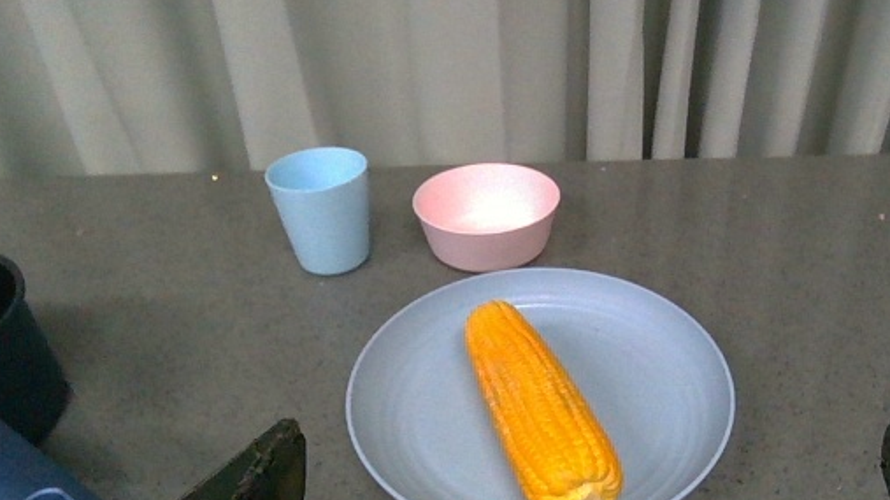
Q: How far does the TCP still need to travel forward to reach the level of the corn at column 559, row 450 (meters)? Digits only.
A: 0.182
Q: In the left-right direction, how far is the plate at column 641, row 358 from the fingers (meters)? Digits only. Count left as positive.
A: -0.062
Q: how should u move the fingers to reach the pot handle at column 25, row 493 (side, height, depth)
In meters, please. Digits only. Positive means left and down and forward.
A: (+0.206, +0.138, +0.114)
Q: What's the approach distance from the fingertips to the plate at column 641, row 358 (meters)? Digits only.
A: 0.297
